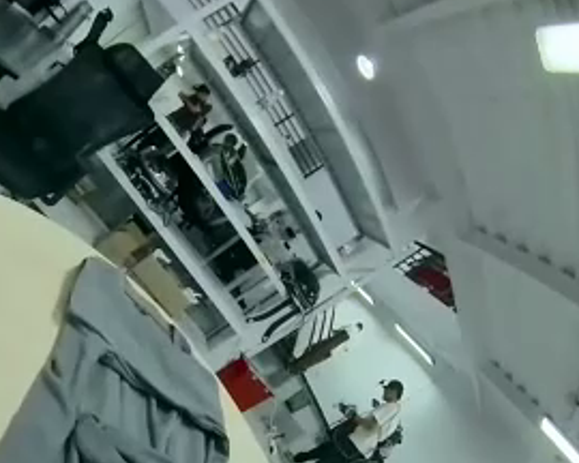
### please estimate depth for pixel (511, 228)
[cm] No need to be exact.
249 centimeters

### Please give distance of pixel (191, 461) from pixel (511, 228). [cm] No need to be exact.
289 centimeters

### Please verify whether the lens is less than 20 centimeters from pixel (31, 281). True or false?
false

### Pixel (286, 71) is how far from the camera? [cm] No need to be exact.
213 centimeters

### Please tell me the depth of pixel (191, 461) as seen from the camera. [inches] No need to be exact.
14 inches

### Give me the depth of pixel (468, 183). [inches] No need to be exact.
108 inches

